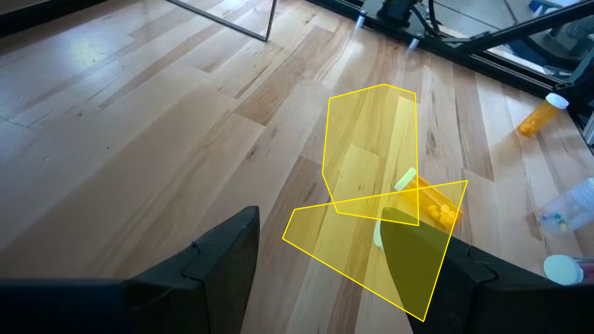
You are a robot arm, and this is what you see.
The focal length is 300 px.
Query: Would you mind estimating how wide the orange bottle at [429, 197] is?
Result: Something like 1.0 inches.
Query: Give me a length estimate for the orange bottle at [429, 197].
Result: 2.5 inches.
